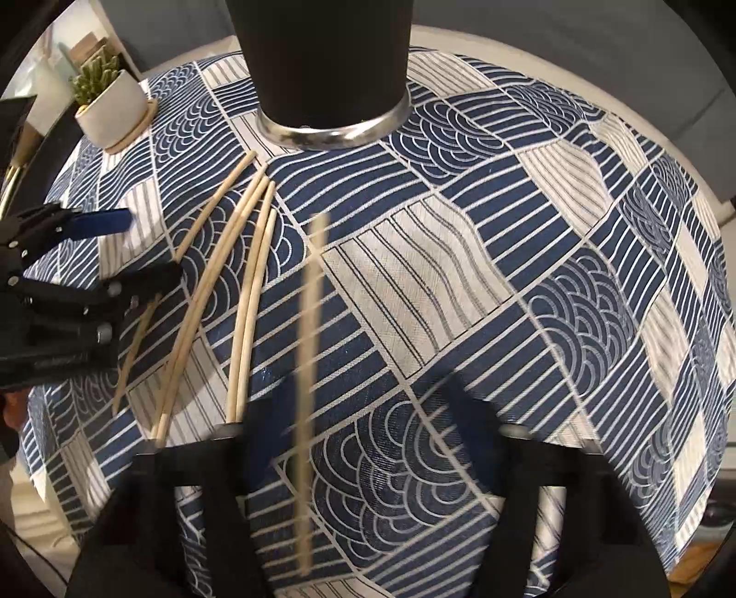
What's the camera's distance to the spot at (277,296)? Answer: I'd say 13.4 cm.
how far between the spot at (357,67) and the spot at (325,228) Answer: About 9.3 cm, straight-line.
Checking: how far is the spot at (277,296) from the spot at (497,365)? Answer: About 11.2 cm apart.
Estimate depth: the spot at (299,198). Answer: Around 14.7 cm.
Depth of the spot at (235,234) from the viewer? Answer: I'd estimate 14.0 cm.
how far away is the spot at (299,198) from the spot at (235,234) Answer: Close to 4.1 cm.
Find the distance between the spot at (357,67) and the camera. Answer: About 11.1 cm from the camera.
